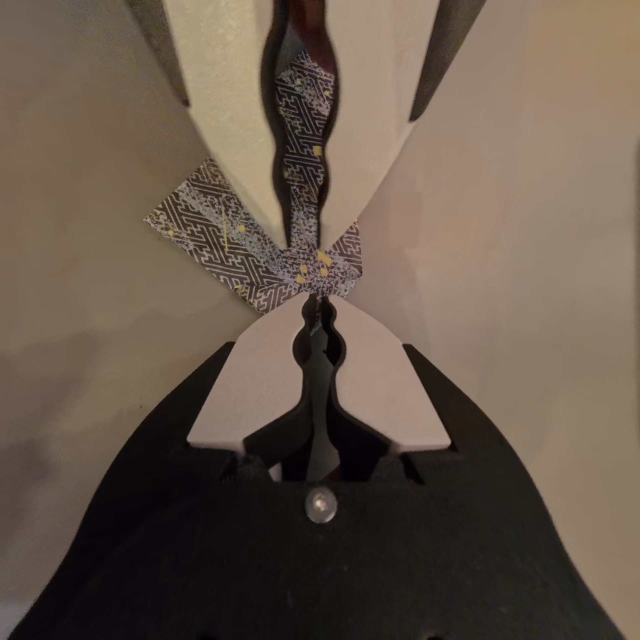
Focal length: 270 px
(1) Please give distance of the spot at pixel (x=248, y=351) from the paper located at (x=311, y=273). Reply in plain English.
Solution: approx 7.1 cm
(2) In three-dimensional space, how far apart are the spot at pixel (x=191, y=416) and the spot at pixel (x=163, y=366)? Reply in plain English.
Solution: 8.5 cm
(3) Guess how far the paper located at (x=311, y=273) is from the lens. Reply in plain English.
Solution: 14.8 cm.
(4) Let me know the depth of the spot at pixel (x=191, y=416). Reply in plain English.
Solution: I'd say 6.9 cm.
